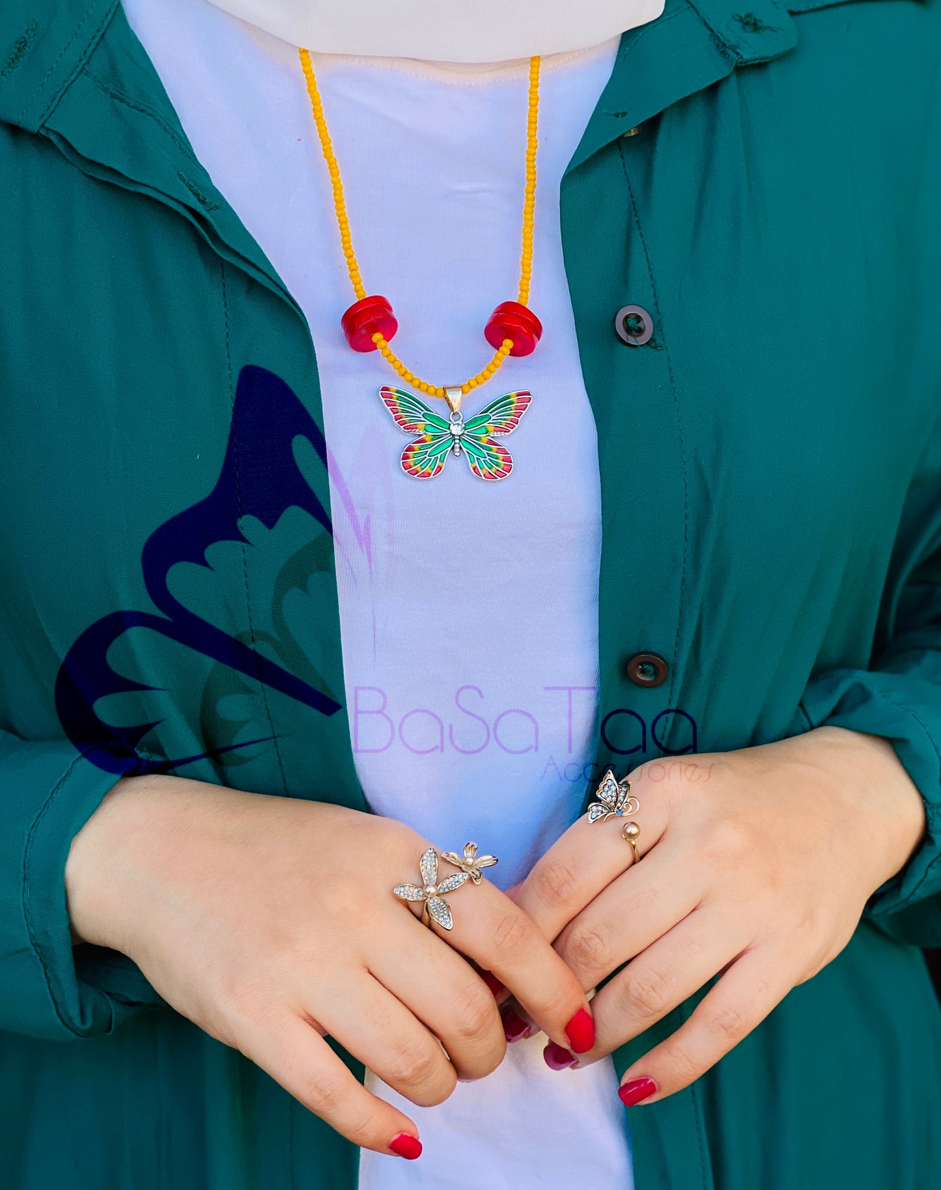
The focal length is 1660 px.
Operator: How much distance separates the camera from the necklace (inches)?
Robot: About 18.8 inches
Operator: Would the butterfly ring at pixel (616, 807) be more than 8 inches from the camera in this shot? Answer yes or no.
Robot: Yes
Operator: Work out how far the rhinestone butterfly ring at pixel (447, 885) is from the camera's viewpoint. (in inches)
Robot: About 17.7 inches
